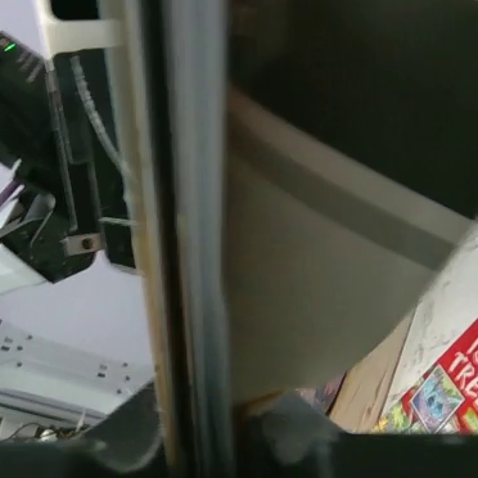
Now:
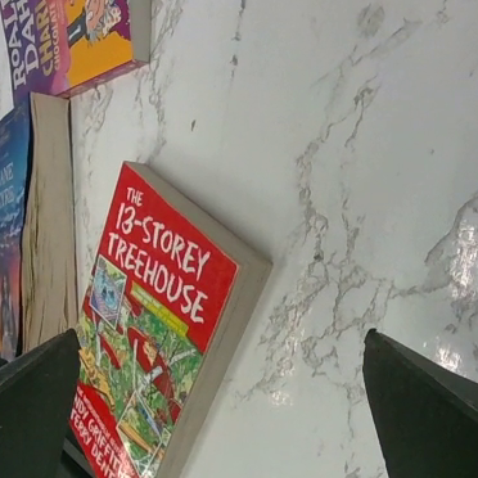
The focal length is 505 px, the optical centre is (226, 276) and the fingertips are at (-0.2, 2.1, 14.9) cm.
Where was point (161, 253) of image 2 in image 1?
out of view
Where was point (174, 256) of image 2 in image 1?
out of view
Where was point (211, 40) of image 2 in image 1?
out of view
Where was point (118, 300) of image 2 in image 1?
[446, 414]
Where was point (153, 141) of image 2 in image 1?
out of view
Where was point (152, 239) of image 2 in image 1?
out of view
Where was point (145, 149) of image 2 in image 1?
out of view
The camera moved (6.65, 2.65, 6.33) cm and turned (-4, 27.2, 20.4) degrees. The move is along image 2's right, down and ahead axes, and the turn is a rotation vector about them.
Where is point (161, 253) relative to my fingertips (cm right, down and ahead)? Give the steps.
In image 1: out of view, so can't triangulate
Depth by eye ~ 28.1 cm
Right of the camera = (x - centre x) * depth / focal length = (161 - 226) * 28.1 / 505 = -3.6 cm
Down from the camera = (y - centre y) * depth / focal length = (253 - 276) * 28.1 / 505 = -1.3 cm
From the fingertips = (right, down, depth) - fingertips = (-3.6, -1.3, 28.1) - (-0.2, 2.1, 14.9) = (-3.4, -3.4, 13.2) cm
Between the fingers? no
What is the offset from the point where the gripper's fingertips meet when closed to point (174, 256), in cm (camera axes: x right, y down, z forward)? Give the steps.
In image 1: out of view, so can't triangulate
Depth by eye ~ 27.0 cm
Right of the camera = (x - centre x) * depth / focal length = (174 - 226) * 27.0 / 505 = -2.8 cm
Down from the camera = (y - centre y) * depth / focal length = (256 - 276) * 27.0 / 505 = -1.1 cm
From the fingertips = (right, down, depth) - fingertips = (-2.8, -1.1, 27.0) - (-0.2, 2.1, 14.9) = (-2.6, -3.2, 12.1) cm
Between the fingers? no
